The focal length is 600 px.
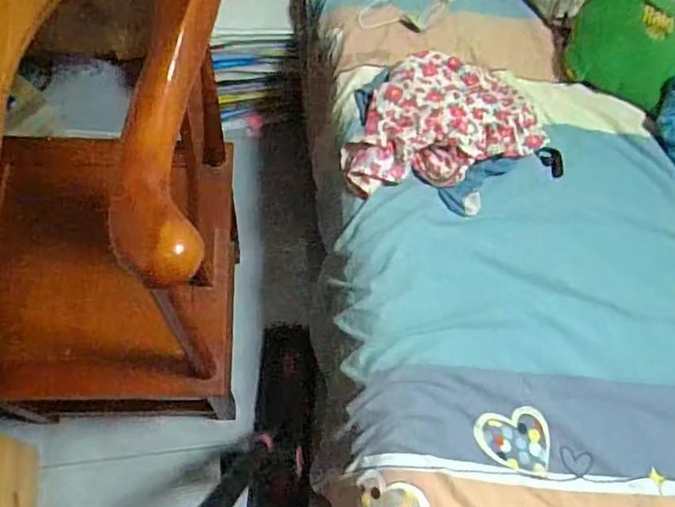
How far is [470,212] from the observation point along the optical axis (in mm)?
1035

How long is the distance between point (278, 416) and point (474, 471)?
0.60 m

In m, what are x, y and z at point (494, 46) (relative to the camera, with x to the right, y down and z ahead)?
(0.323, -0.425, 1.233)

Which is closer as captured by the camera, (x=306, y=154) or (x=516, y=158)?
(x=516, y=158)

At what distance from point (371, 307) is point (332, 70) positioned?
48.9 cm

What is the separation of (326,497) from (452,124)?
30.49 inches

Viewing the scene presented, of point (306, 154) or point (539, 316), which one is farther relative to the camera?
point (306, 154)

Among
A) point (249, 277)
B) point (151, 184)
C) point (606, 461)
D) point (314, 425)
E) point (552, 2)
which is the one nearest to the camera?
point (151, 184)

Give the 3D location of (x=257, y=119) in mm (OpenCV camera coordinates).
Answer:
(-206, -343, 1536)

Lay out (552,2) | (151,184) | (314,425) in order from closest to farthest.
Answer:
(151,184) → (552,2) → (314,425)

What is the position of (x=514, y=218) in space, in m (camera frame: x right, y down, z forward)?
(0.321, -0.064, 1.089)

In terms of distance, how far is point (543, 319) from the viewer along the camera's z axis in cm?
100.9

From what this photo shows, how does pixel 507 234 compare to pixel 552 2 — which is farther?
pixel 552 2

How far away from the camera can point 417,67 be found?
1094 mm

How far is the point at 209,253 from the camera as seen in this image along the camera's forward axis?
3.288 ft

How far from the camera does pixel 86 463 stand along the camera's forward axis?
131.6 cm

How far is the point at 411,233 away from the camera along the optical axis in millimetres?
1011

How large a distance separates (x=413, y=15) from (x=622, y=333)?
0.72 metres

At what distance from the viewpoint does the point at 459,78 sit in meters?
1.10

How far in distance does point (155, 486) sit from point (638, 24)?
1346 millimetres

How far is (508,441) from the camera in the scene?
91.3cm

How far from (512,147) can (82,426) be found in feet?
3.50

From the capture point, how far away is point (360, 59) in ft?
3.71
